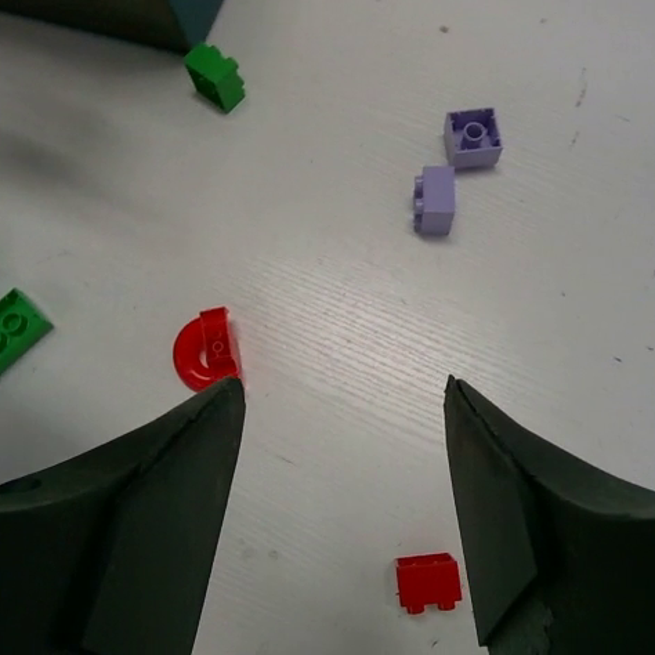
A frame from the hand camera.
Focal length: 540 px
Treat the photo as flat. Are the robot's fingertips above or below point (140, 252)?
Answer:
below
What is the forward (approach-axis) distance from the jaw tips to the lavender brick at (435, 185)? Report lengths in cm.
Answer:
19.6
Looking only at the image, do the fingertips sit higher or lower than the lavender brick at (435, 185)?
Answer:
lower
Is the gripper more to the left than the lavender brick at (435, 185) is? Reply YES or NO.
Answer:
YES
